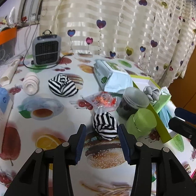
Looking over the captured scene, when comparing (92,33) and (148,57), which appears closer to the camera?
(92,33)

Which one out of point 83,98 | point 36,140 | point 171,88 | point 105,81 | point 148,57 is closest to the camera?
point 36,140

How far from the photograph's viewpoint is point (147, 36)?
0.478m

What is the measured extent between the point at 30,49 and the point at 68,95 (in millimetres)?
527

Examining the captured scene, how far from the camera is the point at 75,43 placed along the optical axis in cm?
47.6

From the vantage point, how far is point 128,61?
583mm

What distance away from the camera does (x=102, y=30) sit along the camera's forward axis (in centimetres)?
48.8

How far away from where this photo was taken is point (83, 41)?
48.0cm

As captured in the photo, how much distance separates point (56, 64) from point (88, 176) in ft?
1.308

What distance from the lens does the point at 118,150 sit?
164 mm

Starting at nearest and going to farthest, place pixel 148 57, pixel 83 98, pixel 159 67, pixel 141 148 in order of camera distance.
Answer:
pixel 141 148
pixel 83 98
pixel 148 57
pixel 159 67

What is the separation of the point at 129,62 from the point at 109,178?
640 mm

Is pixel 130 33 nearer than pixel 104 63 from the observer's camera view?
No

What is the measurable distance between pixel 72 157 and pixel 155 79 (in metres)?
1.007

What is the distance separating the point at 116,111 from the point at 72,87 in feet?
0.430

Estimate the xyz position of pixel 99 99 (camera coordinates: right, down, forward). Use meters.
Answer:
(0.003, 0.004, 0.223)

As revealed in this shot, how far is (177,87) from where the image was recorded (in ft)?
2.474

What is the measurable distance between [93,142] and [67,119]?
0.246 feet

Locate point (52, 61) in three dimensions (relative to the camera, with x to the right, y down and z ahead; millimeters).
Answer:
(-191, -153, 331)

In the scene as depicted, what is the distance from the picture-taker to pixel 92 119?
0.207 meters

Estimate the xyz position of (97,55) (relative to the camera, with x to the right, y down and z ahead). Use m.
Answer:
(-0.002, -0.268, 0.542)

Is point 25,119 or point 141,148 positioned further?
point 25,119

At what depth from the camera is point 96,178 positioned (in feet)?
0.380
